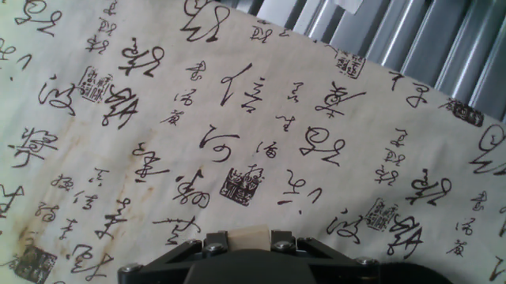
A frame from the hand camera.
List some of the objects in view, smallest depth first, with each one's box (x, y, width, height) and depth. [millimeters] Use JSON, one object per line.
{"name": "white paper piece", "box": [0, 0, 506, 284], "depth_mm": 347}
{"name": "corrugated metal panel", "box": [221, 0, 285, 122], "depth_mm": 369}

